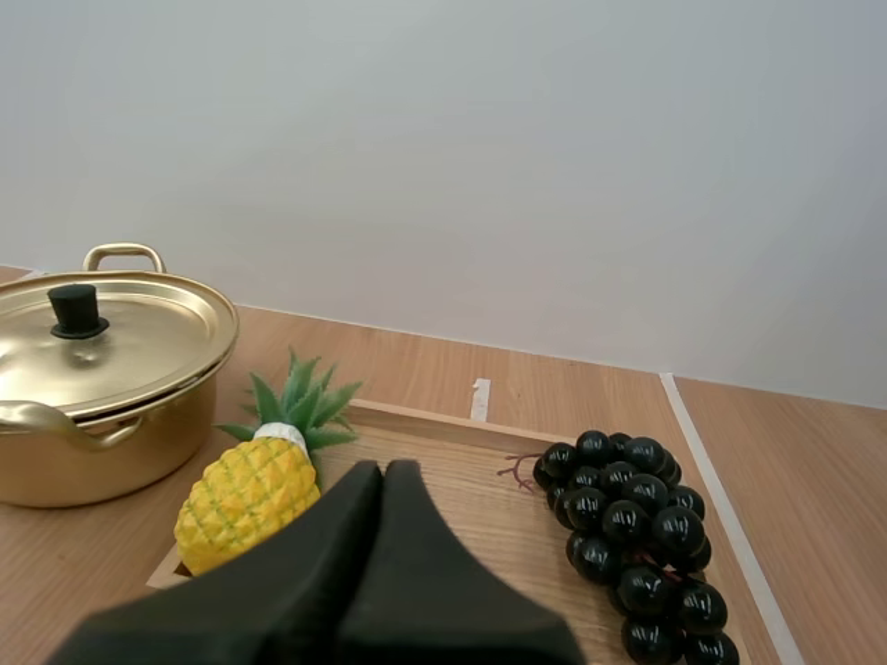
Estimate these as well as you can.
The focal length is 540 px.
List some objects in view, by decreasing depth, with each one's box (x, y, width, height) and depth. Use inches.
wooden tray: [148, 400, 483, 265], 13.2 in
gold metal pot: [0, 244, 238, 263], 11.0 in
yellow toy pineapple: [175, 353, 185, 222], 9.2 in
black grape bunch: [534, 431, 206, 234], 9.1 in

